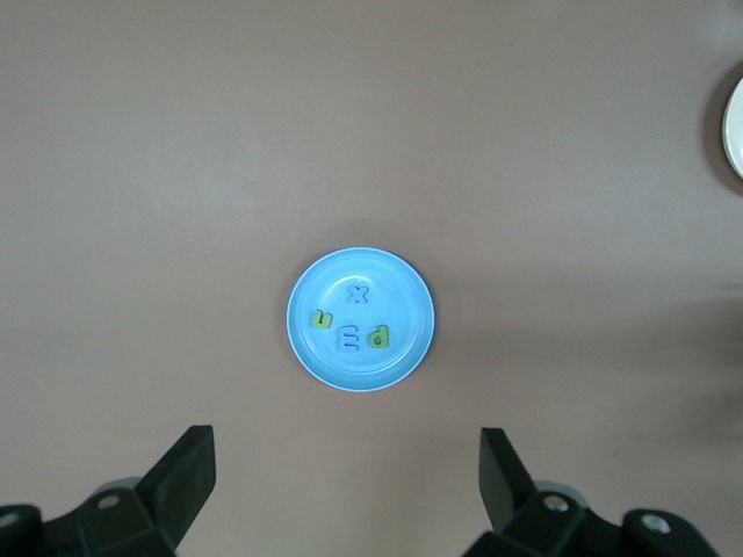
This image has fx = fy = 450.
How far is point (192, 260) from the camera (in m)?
0.62
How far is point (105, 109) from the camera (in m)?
0.59
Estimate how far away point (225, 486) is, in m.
0.66
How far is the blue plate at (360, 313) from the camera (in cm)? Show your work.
Physical size ≈ 19.9 cm
Opposite edges: (287, 319), (433, 319)
Size in pixels = 433 - 287 = 146 px
Distance = focal length * physical size / size in pixels = 450 * 19.9 / 146 = 61.3 cm
